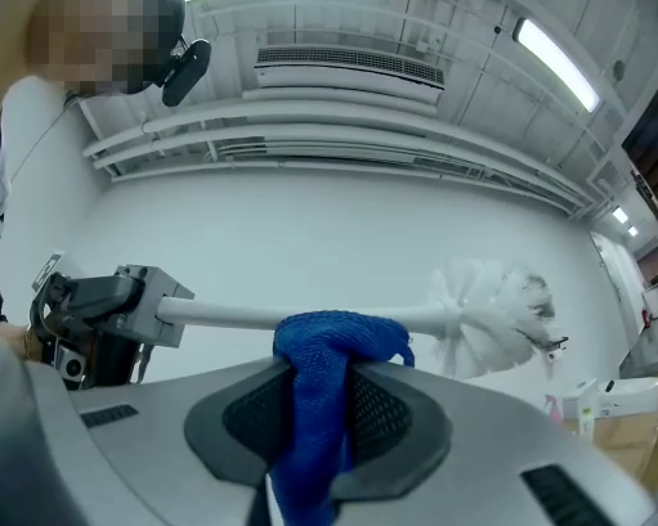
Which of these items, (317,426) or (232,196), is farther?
(232,196)

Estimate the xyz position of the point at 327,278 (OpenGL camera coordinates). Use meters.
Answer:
(-0.007, -0.085, -1.062)

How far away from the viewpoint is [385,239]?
4.017 ft

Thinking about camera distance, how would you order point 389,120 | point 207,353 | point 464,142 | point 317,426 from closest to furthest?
point 317,426, point 207,353, point 389,120, point 464,142

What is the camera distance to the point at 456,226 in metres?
1.346

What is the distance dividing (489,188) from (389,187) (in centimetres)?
127.3

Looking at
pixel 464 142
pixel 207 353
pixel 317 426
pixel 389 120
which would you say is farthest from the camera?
pixel 464 142

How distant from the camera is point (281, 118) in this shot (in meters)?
1.200

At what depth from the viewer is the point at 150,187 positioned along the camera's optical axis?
136.9 centimetres

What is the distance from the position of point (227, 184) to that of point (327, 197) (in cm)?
82.2

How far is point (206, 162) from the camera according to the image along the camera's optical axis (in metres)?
1.373

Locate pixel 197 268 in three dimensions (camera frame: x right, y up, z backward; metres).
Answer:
(-0.787, -0.032, -1.034)

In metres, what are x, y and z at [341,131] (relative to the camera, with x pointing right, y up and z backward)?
(0.094, 0.930, -1.220)

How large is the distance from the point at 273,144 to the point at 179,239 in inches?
39.86

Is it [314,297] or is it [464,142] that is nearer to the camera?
[314,297]

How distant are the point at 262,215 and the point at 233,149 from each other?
0.708 m

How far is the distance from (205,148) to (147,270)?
2.036 meters

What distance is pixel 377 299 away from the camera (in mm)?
1021

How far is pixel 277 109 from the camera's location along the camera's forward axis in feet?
3.497

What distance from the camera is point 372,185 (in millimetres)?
1478

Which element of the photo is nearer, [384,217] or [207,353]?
[207,353]

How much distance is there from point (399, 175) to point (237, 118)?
1.445m

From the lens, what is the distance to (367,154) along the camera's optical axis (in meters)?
1.475
